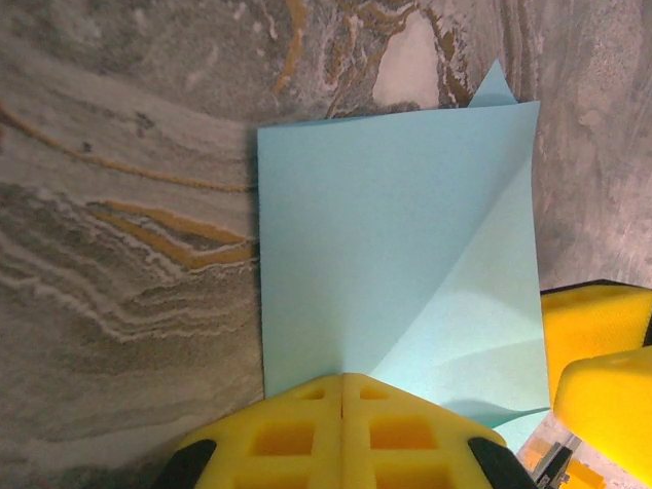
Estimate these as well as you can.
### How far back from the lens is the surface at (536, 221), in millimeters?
152 mm

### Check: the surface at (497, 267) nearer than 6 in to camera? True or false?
True

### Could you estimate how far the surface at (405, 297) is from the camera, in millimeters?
95 mm

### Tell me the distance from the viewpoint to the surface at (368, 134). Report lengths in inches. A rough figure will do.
3 in

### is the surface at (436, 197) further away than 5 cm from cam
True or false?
True

